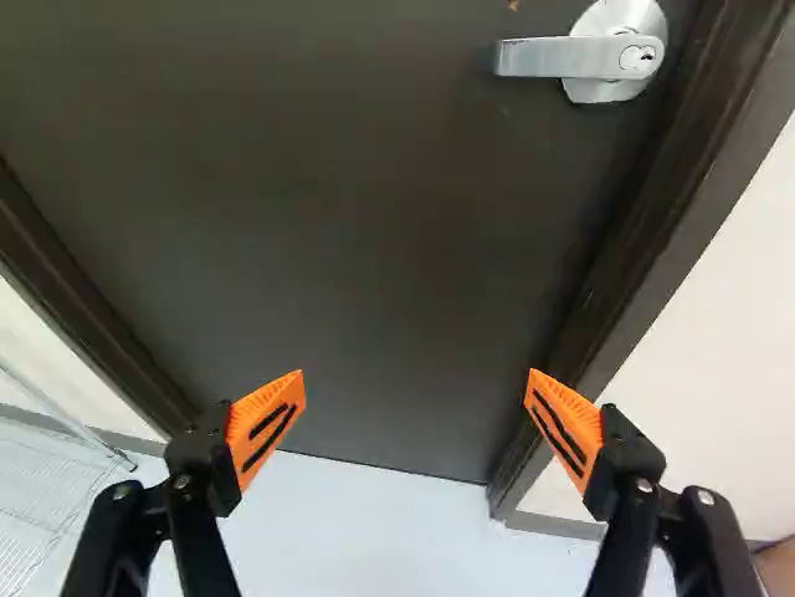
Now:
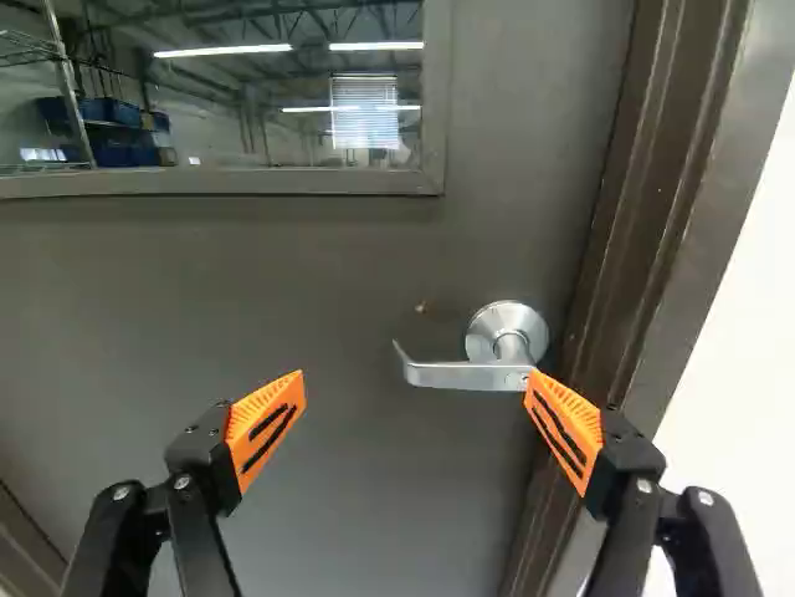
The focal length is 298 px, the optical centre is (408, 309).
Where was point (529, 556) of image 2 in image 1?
[582, 319]
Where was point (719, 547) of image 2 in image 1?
on the gripper
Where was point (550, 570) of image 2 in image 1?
[607, 318]
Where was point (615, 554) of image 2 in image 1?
on the gripper
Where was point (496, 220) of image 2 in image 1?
out of view
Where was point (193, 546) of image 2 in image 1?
on the gripper
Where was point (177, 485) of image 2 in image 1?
on the gripper
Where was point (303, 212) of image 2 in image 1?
out of view
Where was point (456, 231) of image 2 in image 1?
out of view
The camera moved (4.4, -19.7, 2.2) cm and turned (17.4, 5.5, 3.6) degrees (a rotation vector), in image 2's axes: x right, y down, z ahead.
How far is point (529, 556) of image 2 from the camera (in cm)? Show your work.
In image 1: (582, 319)
Lens distortion: small
Corrected for the turn = (582, 319) rotated by (-17.4, -5.5, -3.6) degrees = (556, 400)
Disparity in y = 400 − 556 = -156 px
Pixels from centre = 400 − 309 = 91 px
Depth = (focal length × move down − pixels from centre × move ahead) / disparity = (298 × (-19.7) − 91 × 2.2) / (-156) = (-5870.6 − 200.2) / (-156) = -6070.8 / (-156) = 38.9 cm
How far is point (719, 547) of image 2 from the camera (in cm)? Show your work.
In image 1: it moves with the camera, so can't triangulate
Depth ≈ 8.2 cm
